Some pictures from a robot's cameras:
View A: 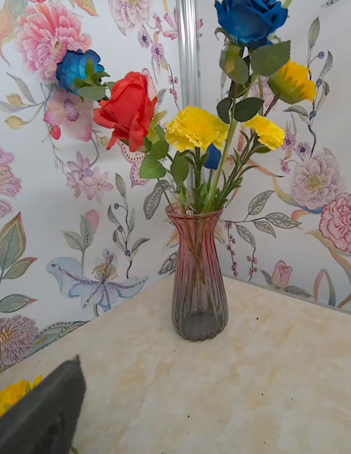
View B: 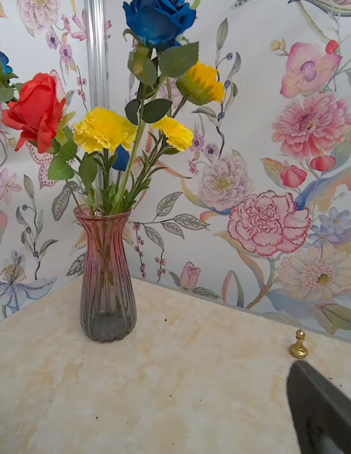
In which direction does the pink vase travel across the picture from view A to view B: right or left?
left
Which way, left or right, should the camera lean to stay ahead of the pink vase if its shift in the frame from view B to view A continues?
right
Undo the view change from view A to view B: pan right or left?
left
